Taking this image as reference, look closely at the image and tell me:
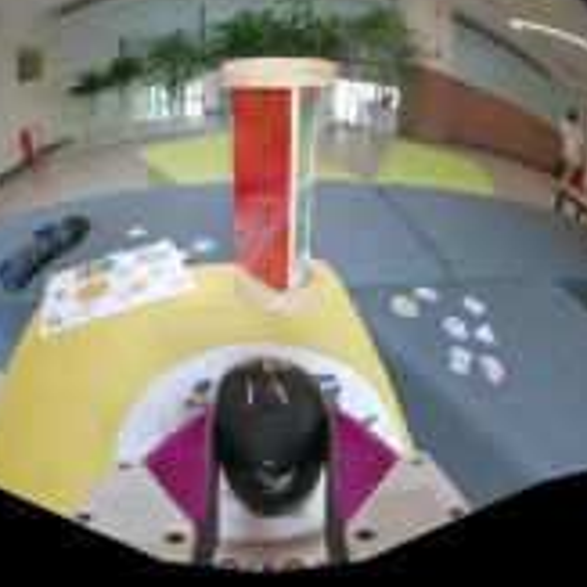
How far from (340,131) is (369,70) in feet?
3.94

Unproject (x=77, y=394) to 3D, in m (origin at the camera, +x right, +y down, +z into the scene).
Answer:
(-0.206, 0.100, 0.240)

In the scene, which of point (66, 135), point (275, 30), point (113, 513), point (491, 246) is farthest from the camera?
point (66, 135)

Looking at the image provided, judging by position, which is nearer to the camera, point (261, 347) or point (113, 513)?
point (113, 513)

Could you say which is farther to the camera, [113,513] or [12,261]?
[12,261]

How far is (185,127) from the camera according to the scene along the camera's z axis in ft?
13.09

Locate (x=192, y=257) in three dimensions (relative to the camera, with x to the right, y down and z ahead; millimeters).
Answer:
(-169, -61, 510)

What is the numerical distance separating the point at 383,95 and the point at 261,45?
2.17 meters

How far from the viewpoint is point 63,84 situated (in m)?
3.64

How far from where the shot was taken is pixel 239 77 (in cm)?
20.5

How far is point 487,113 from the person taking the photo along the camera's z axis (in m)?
4.19

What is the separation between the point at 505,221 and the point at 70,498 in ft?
3.56

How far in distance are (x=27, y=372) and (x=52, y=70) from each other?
640.0 centimetres

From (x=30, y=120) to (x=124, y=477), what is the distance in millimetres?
5897

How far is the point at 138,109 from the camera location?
4656 millimetres

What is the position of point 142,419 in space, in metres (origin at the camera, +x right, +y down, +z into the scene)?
(-0.125, 0.108, 0.229)

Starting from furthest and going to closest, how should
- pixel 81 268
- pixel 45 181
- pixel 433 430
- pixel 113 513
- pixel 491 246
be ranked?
pixel 45 181 > pixel 491 246 > pixel 81 268 > pixel 433 430 > pixel 113 513

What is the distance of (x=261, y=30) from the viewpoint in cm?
269.4

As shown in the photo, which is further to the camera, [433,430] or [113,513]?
[433,430]

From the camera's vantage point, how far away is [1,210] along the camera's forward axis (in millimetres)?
1862

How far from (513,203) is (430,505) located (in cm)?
122.8

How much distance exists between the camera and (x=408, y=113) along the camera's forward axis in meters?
4.02

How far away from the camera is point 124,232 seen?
1.910 feet
